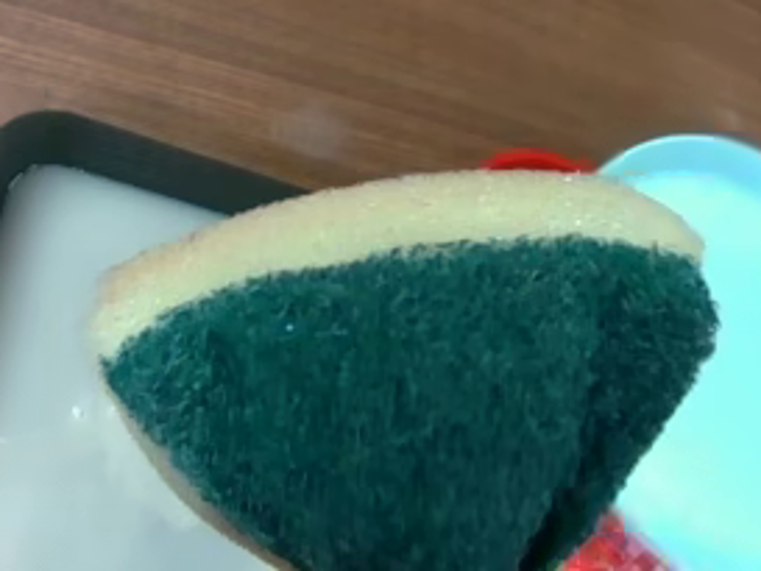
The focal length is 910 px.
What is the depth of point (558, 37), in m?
0.461
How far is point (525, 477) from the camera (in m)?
0.080
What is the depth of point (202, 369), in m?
0.076
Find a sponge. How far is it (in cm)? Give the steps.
Position in the image: (422, 388)
Edge pixels: (270, 562), (686, 230)
Apparent span = √((686 − 270)² + (562 − 230)²) = 532 px
True span ≈ 4.7 cm
Distance = focal length × true span ÷ apparent span = 910 × 4.7 ÷ 532 = 8.0 cm
